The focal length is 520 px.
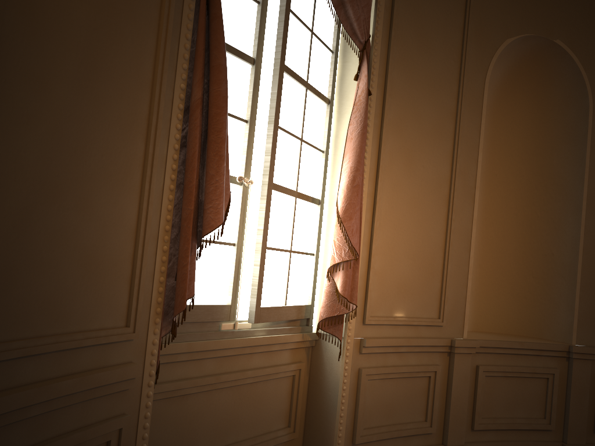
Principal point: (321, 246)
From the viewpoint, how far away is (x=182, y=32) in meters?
1.94

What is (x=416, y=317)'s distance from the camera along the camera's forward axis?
11.0ft

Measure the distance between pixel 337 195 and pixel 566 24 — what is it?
7.96ft

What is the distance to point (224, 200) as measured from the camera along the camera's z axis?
2006 millimetres

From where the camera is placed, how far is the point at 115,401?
177 cm

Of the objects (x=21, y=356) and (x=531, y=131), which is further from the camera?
(x=531, y=131)

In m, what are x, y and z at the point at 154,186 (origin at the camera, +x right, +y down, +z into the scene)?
(-0.59, -0.21, 1.84)

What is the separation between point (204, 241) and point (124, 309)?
2.35ft

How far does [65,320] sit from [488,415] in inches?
119

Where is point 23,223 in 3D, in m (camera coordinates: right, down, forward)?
(-0.79, -0.06, 1.37)

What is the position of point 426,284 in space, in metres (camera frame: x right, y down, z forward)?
(0.69, 0.25, 3.40)

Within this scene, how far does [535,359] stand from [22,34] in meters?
3.65

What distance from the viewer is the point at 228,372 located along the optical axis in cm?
262

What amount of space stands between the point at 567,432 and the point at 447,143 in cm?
228

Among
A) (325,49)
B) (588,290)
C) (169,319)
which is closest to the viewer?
(169,319)

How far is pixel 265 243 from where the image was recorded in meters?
2.61

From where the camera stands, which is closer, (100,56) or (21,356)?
(21,356)

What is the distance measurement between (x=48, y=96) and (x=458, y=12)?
2937mm

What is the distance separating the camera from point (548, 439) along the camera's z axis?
378 centimetres

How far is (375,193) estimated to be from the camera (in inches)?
122

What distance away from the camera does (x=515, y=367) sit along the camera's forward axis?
145 inches

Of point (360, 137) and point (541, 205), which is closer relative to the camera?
point (360, 137)

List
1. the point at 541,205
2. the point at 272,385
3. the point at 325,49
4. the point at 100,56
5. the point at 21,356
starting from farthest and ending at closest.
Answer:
the point at 541,205
the point at 325,49
the point at 272,385
the point at 100,56
the point at 21,356
